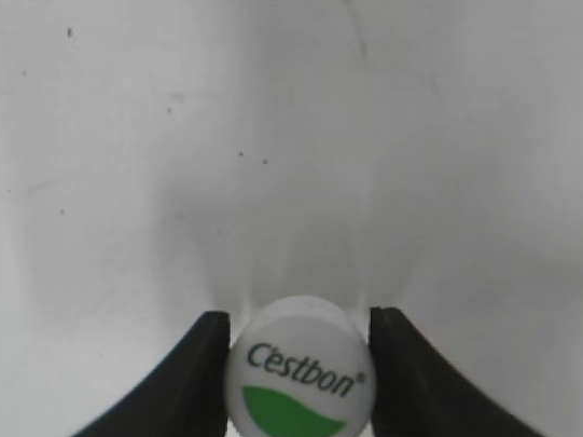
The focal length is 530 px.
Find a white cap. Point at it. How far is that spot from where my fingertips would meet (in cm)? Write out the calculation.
Where the fingertips would meet: pixel (301, 350), depth: about 12.1 cm
White cap: pixel (299, 380), depth: about 10.8 cm
Ahead = object depth - fingertip depth = 10.8 - 12.1 = -1.3 cm
Right of the fingertips: about 0.0 cm
Down from the fingertips: about 0.3 cm
Straight-line distance = sqrt(ahead^2 + right^2 + down^2) = sqrt((-1.3)^2 + 0.0^2 + 0.3^2) = 1.3 cm
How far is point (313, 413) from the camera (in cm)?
10.8
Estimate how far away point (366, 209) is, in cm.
12.2
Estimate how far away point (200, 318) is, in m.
0.112
